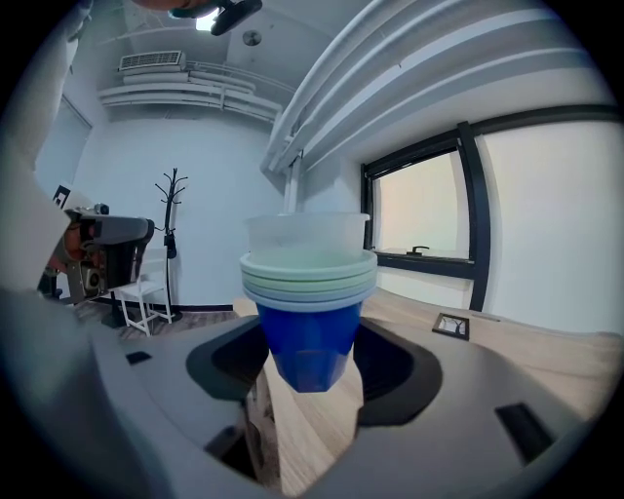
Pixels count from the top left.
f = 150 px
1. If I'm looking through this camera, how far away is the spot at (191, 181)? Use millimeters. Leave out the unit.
1432
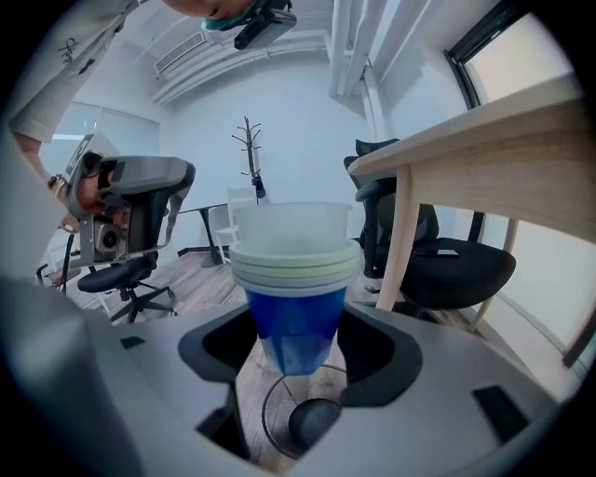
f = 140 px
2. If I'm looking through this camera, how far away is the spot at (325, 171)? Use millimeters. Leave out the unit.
1606
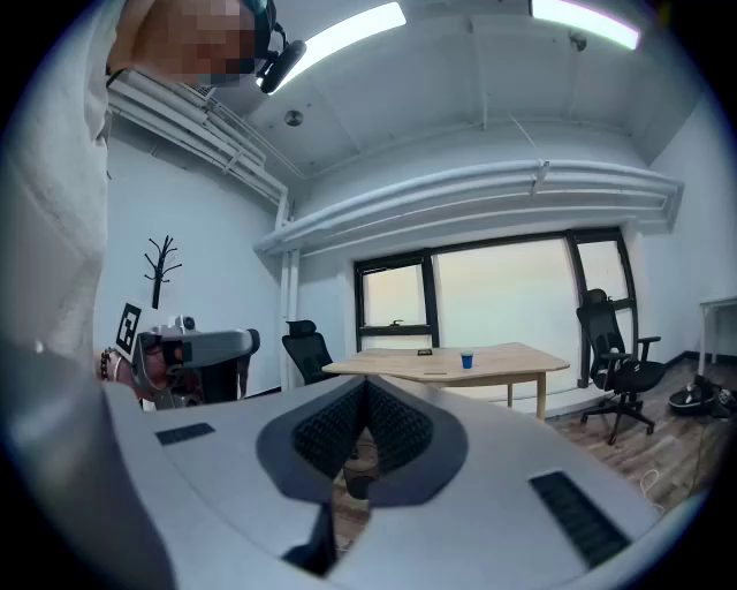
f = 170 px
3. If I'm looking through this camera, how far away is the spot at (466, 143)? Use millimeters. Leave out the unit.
1485
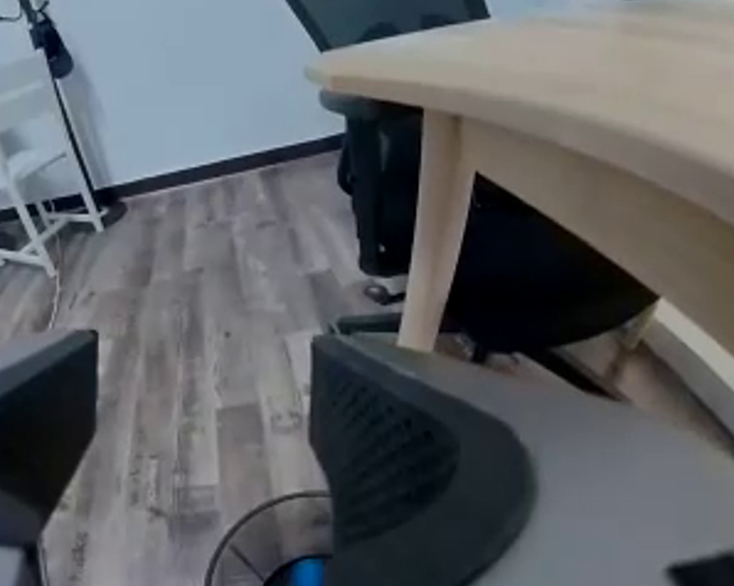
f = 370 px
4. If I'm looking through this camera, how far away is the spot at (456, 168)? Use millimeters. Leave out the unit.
308
